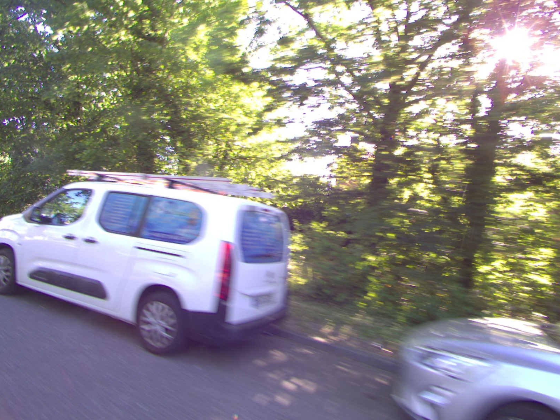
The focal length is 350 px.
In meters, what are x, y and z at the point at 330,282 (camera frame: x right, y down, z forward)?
(1.04, 1.45, 7.06)

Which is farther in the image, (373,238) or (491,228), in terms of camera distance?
(373,238)

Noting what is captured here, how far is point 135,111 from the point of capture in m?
8.59

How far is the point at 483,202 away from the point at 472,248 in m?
0.93

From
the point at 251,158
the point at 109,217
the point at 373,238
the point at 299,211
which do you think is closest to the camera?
the point at 109,217

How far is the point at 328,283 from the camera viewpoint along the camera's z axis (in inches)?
270

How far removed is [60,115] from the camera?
1252cm

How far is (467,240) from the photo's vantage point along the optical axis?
5.45 m

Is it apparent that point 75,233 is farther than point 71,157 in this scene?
No

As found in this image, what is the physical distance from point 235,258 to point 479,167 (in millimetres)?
4259

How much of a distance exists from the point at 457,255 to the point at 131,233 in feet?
17.0

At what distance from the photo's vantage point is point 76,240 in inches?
170

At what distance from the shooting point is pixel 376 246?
7.61 meters

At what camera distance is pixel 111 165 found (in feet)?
28.4

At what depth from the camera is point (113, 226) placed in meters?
4.21

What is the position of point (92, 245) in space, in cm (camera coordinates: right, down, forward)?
(-228, 41, 422)

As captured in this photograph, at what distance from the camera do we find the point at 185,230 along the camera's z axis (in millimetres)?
3763

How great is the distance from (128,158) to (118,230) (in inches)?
272

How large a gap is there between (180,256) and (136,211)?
0.90 meters

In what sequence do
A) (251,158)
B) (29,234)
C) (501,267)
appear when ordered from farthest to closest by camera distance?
(251,158) > (501,267) > (29,234)

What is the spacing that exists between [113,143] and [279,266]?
23.6 ft

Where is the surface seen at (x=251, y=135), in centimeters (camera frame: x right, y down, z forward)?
(-55, -136, 662)

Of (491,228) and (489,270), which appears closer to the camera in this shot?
(491,228)
